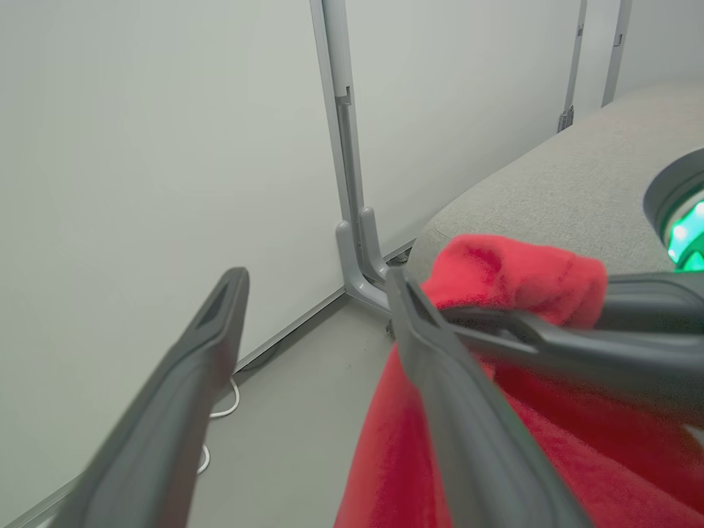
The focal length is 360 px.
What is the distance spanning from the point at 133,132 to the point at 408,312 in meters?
0.50

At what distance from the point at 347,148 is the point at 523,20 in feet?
2.33

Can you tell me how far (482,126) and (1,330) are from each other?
1.13m

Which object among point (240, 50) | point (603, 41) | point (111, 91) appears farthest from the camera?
point (603, 41)

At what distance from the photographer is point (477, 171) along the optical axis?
3.613 ft

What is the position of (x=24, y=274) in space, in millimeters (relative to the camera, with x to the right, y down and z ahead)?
(-408, 14, 409)

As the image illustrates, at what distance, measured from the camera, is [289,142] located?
61.4 centimetres

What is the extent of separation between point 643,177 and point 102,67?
2.304ft

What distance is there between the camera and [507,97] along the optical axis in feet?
3.50

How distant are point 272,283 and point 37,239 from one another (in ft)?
1.24

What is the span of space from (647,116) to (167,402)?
91.9 cm

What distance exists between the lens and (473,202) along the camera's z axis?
543 mm

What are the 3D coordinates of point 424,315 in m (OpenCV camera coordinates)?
(0.017, 0.012, 0.084)

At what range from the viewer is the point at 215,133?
518mm

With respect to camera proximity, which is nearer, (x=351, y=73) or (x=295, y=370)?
(x=351, y=73)

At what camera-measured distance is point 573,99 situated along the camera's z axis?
4.572ft

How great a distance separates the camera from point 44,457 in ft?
1.63

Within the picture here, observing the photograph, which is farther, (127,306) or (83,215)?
(127,306)

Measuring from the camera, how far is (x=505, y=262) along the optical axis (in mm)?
93

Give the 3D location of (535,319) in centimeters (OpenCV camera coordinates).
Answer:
(4.5, 1.3, 9.0)

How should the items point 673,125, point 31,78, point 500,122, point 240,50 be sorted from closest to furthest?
1. point 31,78
2. point 240,50
3. point 673,125
4. point 500,122

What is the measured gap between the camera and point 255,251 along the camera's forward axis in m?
0.64

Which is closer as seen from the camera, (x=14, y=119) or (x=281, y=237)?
(x=14, y=119)
